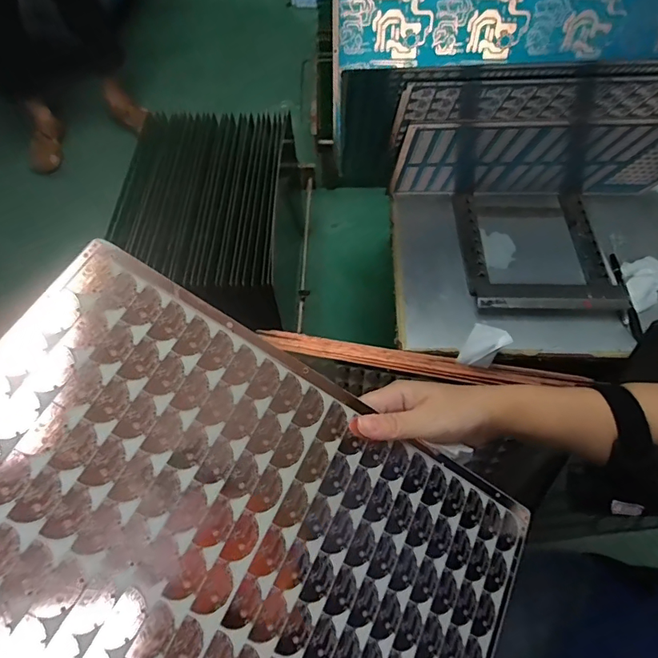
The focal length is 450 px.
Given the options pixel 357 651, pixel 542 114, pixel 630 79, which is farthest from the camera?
pixel 542 114

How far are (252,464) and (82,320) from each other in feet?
0.50

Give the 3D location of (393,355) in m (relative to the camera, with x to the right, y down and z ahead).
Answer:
(0.082, 0.034, 0.577)

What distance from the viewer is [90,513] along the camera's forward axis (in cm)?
27.4

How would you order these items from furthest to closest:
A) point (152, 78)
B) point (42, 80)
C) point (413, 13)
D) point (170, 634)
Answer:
point (152, 78)
point (42, 80)
point (413, 13)
point (170, 634)

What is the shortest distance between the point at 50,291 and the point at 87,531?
0.515 feet

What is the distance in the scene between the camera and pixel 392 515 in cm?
34.2

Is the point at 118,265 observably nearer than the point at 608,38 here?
Yes

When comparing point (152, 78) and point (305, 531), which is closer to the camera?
point (305, 531)

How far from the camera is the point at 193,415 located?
12.22 inches

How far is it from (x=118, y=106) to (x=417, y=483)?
1.60 metres

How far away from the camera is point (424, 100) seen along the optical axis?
44.0 centimetres

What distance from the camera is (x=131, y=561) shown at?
0.28 meters

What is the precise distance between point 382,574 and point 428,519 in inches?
2.15

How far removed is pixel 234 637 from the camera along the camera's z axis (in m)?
0.28

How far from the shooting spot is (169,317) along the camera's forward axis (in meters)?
0.32

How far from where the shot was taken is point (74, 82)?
140.0 cm

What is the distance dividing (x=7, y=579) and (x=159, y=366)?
0.14 meters

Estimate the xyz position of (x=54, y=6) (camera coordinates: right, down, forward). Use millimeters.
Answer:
(-741, -869, 1220)

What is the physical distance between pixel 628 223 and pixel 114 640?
809mm

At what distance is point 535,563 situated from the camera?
506mm

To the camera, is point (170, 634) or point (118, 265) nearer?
point (170, 634)

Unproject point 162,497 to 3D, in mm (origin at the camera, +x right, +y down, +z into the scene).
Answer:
(-107, 108, 291)
